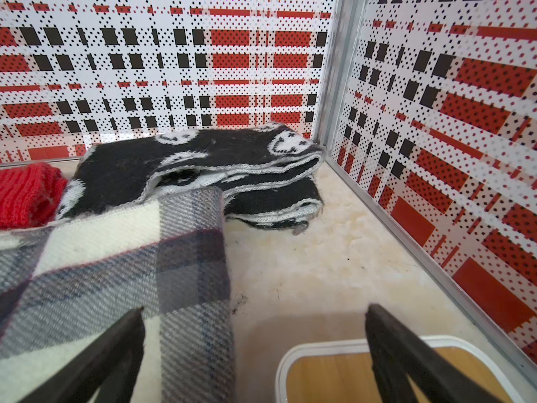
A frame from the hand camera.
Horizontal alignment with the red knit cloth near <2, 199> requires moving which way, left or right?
left
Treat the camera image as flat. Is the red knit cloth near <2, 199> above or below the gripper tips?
above
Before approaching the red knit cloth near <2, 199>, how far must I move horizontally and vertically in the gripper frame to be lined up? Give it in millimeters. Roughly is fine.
left by 275 millimeters / down by 23 millimeters
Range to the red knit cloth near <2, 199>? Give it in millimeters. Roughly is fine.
around 247 millimeters
